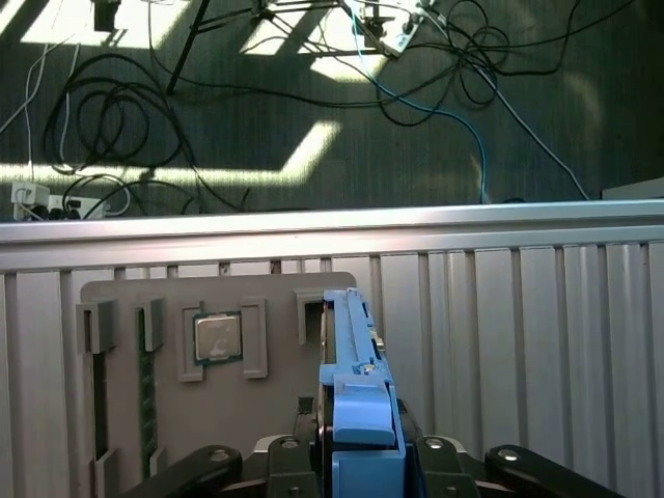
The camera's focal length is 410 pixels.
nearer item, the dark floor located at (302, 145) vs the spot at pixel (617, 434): The spot at pixel (617, 434).
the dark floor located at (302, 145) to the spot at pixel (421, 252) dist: 89.8 cm.
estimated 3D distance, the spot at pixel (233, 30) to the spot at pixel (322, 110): 33.2 cm.
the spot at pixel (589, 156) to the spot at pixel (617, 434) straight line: 115.2 cm.
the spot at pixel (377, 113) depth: 119.0 cm.
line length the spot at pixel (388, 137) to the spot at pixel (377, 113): 7.7 cm.
